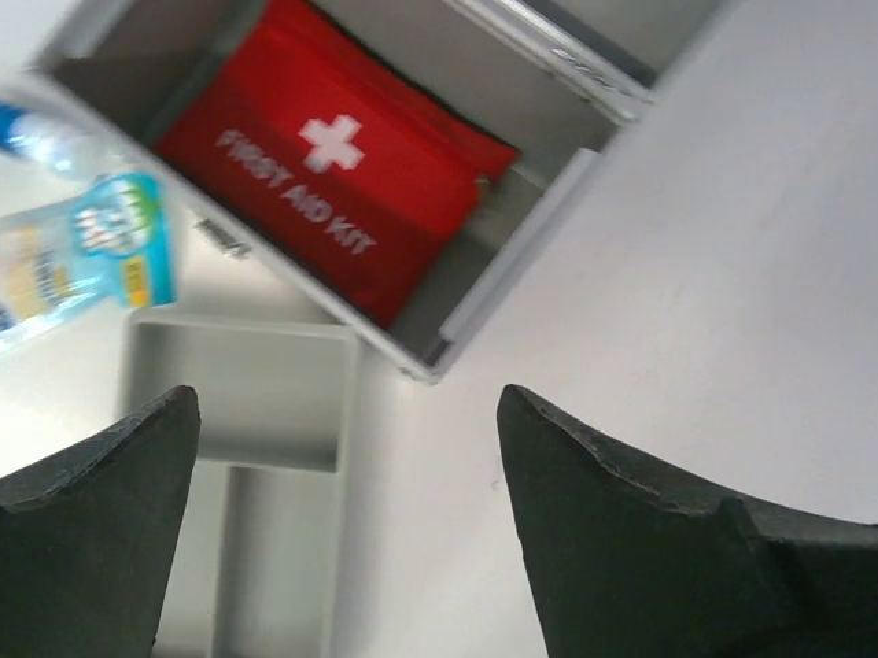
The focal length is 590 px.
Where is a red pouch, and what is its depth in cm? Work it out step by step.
Position in the image: (318, 147)
Edges: (223, 67), (449, 239)
Size in the image = √((449 - 223)² + (239 - 67)²) = 284 px
Real size ≈ 17.9 cm
Depth = focal length · real size / size in the image = 590 · 17.9 / 284 = 37.2 cm
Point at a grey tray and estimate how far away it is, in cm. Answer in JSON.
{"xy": [270, 373], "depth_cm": 38.4}
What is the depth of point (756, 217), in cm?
38.1
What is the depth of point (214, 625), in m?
0.37
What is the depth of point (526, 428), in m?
0.13
